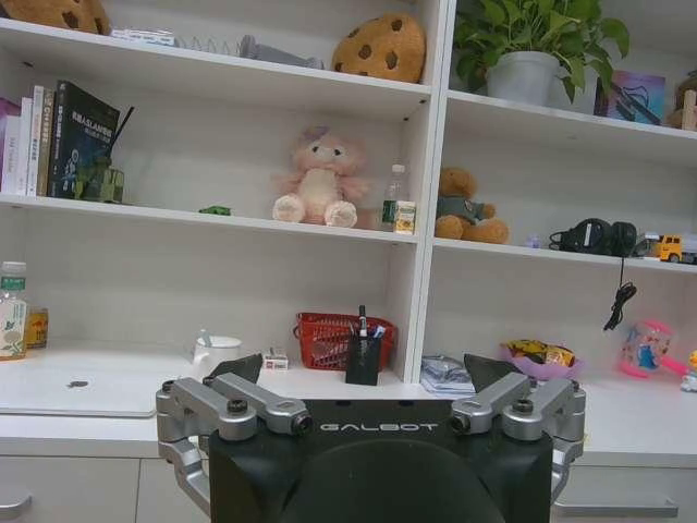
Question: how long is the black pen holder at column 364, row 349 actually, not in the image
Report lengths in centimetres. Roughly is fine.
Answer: Roughly 10 centimetres.

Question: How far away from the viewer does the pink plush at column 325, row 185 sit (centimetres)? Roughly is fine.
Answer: Depth: 105 centimetres.

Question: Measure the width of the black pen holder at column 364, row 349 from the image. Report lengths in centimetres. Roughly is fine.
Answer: Maybe 7 centimetres.

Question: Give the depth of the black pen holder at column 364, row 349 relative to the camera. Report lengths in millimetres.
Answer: About 944 millimetres from the camera.

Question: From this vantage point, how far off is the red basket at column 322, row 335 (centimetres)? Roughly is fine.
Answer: About 102 centimetres from the camera.

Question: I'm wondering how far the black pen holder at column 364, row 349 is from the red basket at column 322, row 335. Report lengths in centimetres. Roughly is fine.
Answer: 12 centimetres or so.

